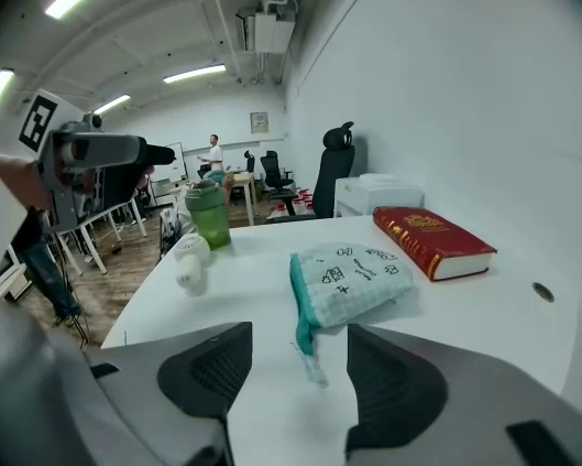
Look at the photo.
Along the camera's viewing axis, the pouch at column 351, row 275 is 20.5 cm out.
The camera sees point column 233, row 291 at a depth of 25.3 cm.
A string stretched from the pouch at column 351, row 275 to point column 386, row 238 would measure 23.6 cm.
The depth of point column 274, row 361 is 15.2 cm.
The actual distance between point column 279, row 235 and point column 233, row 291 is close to 20.7 cm.
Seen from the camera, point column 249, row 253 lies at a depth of 35.3 cm.
